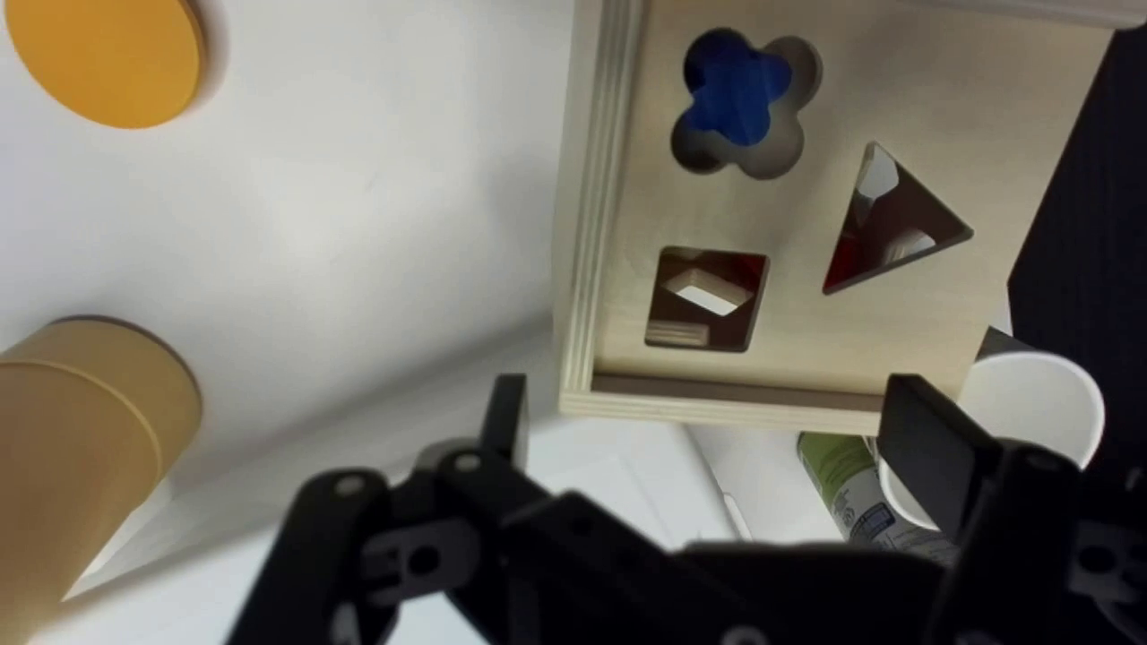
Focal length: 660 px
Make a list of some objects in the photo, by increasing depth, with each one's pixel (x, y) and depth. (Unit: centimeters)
blue flower-shaped block: [733, 85]; 17.5 cm
wooden shape sorter box: [887, 207]; 25.9 cm
white cup: [1047, 400]; 26.8 cm
yellow round disc: [121, 64]; 27.1 cm
brown cardboard tube: [94, 414]; 28.6 cm
green and white can: [842, 468]; 34.6 cm

